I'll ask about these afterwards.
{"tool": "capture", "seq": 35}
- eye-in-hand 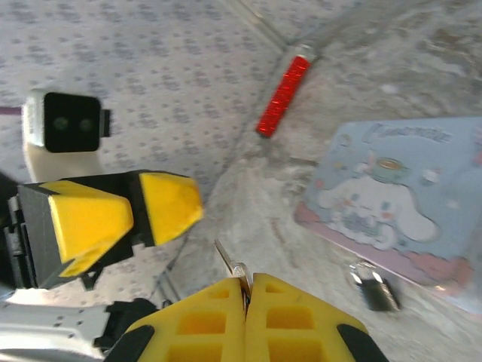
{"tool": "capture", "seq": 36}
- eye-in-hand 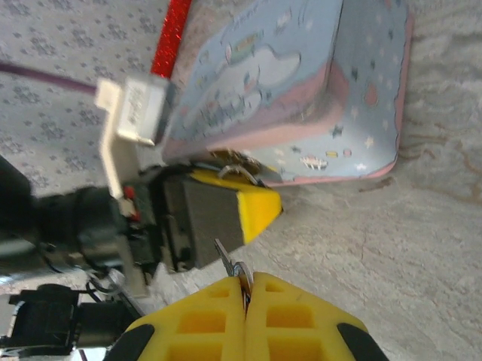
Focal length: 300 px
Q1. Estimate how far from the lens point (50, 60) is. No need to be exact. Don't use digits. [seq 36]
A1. Sixty-six centimetres.

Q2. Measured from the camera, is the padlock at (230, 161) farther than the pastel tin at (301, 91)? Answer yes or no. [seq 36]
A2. Yes.

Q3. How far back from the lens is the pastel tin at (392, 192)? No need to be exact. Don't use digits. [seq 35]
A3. Twenty-four centimetres.

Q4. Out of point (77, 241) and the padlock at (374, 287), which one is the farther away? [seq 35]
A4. The padlock at (374, 287).

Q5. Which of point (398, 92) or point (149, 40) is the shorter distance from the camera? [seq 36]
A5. Point (398, 92).

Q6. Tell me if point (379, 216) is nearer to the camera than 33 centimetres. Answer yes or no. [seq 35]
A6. Yes.

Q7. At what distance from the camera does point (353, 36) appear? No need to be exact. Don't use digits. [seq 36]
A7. Fifteen centimetres.

